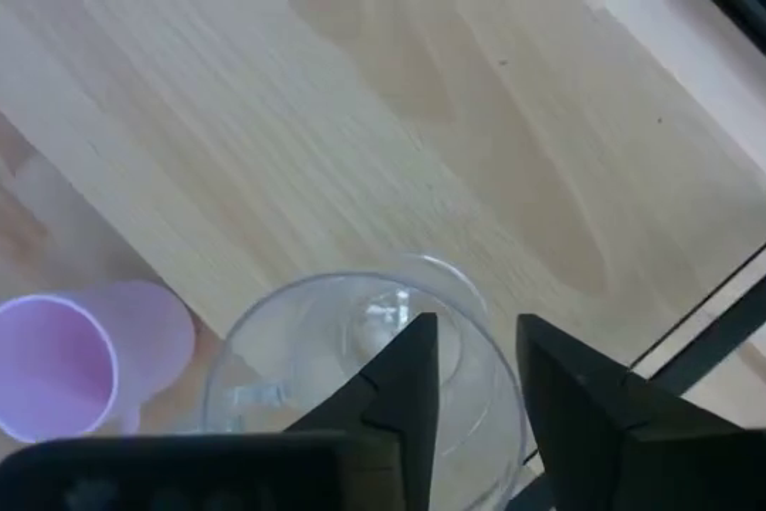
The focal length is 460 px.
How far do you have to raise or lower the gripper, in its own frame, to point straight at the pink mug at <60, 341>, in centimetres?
The up/down offset of the pink mug at <60, 341> from the tool axis, in the gripper's frame, is 9.6 centimetres down.
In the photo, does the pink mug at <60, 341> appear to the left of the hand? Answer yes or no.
Yes.
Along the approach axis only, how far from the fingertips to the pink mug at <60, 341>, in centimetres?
The fingertips would come level with the pink mug at <60, 341> after a forward move of 15.4 centimetres.
